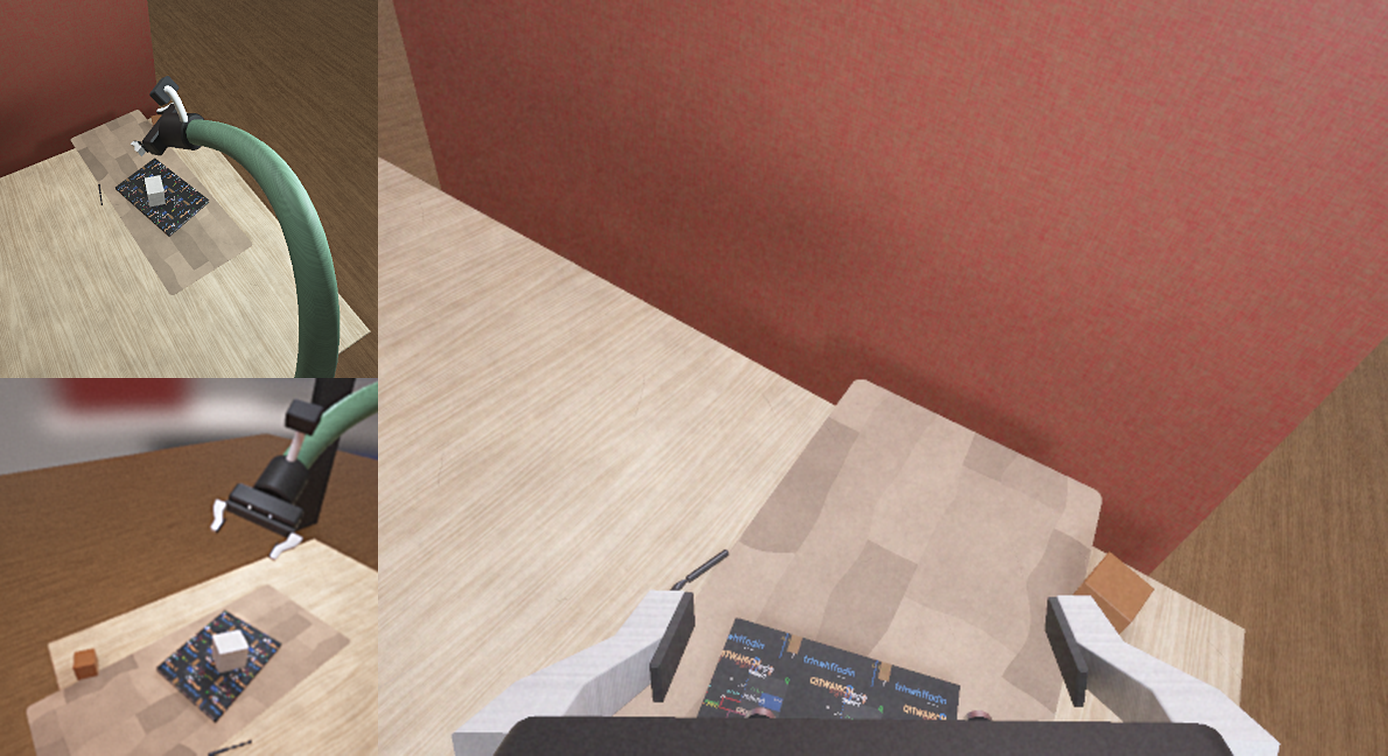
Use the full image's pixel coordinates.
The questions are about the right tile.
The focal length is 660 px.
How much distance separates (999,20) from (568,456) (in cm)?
48.6

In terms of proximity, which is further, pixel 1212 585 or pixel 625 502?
pixel 1212 585

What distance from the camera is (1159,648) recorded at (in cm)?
47.9

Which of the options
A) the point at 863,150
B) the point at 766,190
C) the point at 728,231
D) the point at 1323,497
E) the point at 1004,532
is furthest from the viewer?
the point at 1323,497

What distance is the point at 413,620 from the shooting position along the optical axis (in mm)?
383

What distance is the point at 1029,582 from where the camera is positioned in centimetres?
49.3

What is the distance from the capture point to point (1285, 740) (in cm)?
128.7

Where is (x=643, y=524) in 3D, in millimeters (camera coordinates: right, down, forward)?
(-165, 101, 457)

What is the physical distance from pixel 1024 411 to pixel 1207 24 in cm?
41.8

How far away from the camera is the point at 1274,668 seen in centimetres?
139.3

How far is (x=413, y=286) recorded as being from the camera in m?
0.57

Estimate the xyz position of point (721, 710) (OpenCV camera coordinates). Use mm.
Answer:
(-92, 188, 375)

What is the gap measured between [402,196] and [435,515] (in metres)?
0.39

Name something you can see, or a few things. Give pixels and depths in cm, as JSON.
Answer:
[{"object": "block", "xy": [1115, 590], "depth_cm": 45.8}]

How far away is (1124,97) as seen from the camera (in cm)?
54.2

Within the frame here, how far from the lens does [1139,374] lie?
67.6 cm

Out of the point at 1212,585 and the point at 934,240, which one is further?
the point at 1212,585

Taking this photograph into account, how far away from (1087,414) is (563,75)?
73.8 centimetres
